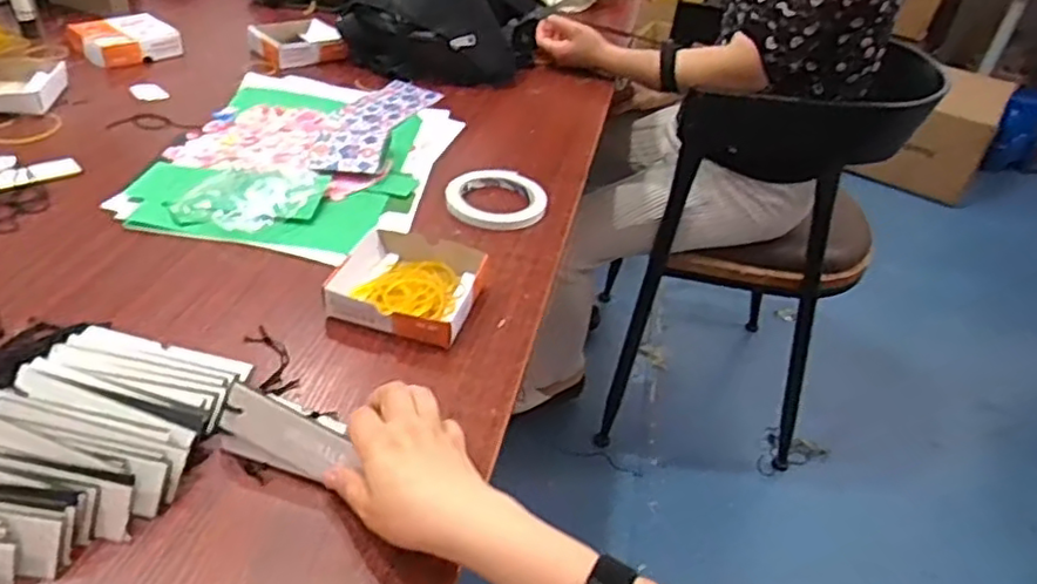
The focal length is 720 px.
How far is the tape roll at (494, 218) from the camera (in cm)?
76.6
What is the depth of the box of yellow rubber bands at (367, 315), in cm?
61.9
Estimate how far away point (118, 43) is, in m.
0.977
